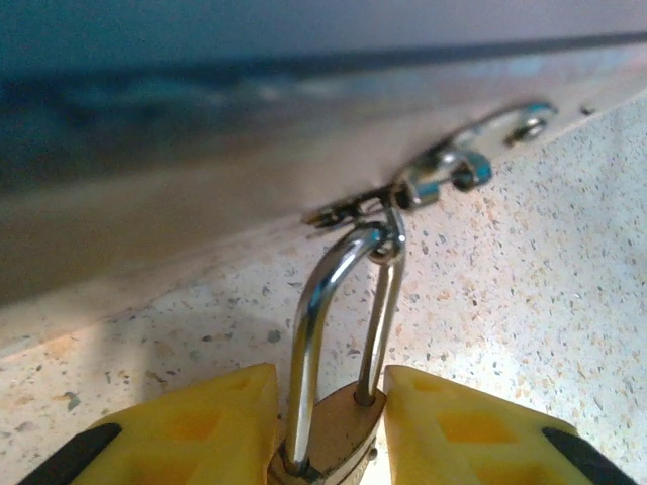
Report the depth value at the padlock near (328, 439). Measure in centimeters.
8.9 cm
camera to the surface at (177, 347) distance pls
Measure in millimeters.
92 mm
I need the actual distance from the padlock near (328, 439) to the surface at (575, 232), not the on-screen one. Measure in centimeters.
16.0 cm
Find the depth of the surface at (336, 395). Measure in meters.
0.103 m
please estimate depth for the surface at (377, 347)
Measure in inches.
3.8 in
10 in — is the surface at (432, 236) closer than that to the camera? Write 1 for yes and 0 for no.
1
